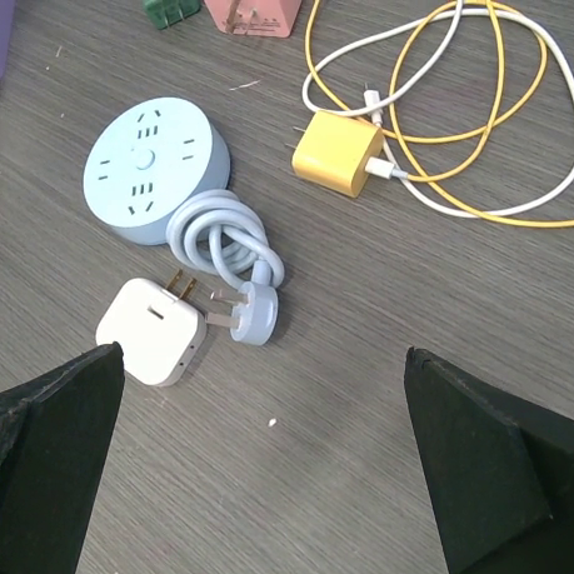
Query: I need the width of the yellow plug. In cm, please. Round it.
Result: I'd estimate 4 cm.
